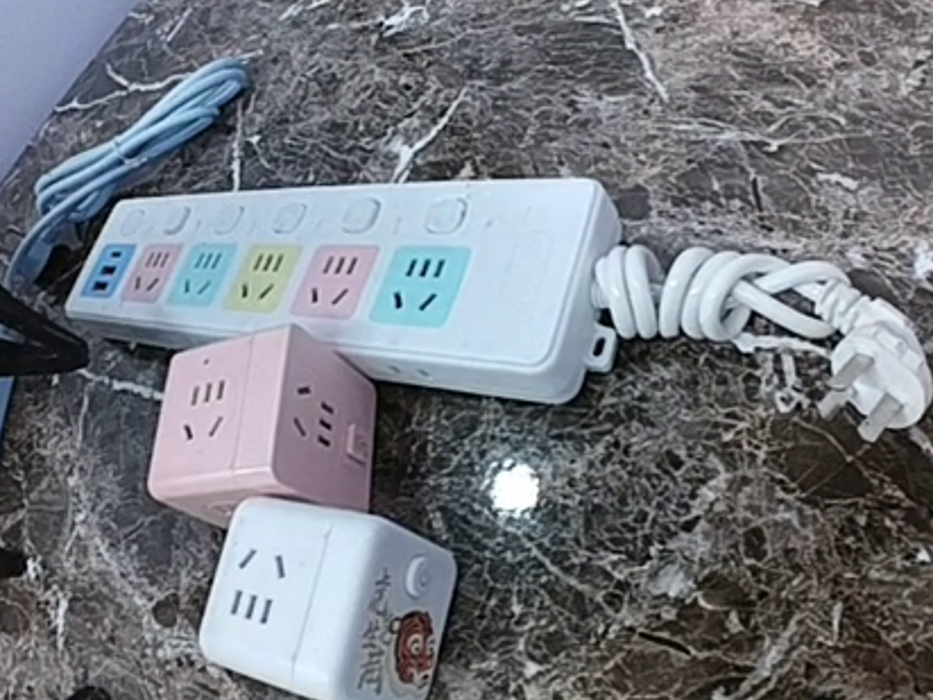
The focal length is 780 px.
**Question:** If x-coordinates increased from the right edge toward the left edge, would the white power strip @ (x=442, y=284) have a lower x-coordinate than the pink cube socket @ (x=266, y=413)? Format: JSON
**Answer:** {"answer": "yes"}

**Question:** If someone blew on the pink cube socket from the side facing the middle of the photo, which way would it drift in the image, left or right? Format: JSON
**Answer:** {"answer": "left"}

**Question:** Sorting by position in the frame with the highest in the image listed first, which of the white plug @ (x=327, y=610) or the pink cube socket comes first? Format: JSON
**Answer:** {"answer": "the pink cube socket"}

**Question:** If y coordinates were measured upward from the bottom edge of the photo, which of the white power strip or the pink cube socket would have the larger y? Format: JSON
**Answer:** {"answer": "the white power strip"}

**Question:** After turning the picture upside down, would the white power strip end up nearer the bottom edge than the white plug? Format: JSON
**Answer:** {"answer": "yes"}

